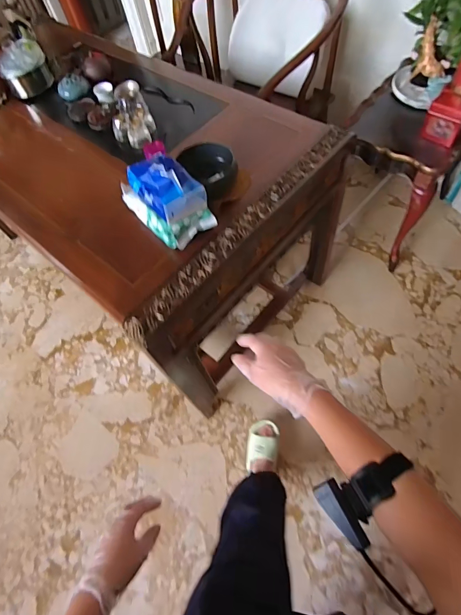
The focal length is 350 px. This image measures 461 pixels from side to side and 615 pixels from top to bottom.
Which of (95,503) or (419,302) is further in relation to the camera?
(419,302)

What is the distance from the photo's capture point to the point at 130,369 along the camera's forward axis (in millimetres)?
1540

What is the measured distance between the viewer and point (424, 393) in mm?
1406

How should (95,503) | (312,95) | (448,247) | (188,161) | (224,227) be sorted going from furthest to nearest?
1. (448,247)
2. (312,95)
3. (95,503)
4. (188,161)
5. (224,227)

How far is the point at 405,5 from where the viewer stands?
140.3 cm

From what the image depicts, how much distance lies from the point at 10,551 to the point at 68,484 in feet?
0.84

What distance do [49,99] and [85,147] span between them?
0.48m

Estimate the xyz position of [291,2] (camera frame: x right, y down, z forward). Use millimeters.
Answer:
(245, -1234, 1377)

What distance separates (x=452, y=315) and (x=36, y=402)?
1860 mm

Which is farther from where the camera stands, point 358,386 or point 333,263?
point 333,263

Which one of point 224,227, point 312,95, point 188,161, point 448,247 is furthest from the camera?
point 448,247

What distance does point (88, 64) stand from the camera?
115.7 centimetres

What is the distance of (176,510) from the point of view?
1.27 m

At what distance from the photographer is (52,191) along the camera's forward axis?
0.93 meters

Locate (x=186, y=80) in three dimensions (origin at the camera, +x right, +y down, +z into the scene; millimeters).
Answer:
(-216, -1113, 1686)

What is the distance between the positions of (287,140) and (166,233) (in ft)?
1.77

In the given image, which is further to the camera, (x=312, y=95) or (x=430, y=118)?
(x=312, y=95)

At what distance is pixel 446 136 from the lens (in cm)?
117.5

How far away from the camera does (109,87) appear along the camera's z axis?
1168 millimetres

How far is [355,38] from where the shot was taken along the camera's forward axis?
5.431 ft

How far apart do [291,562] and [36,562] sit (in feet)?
2.86

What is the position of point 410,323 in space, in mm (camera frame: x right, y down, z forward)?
(786, 68, 1537)

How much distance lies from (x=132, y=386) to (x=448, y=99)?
158.8 cm
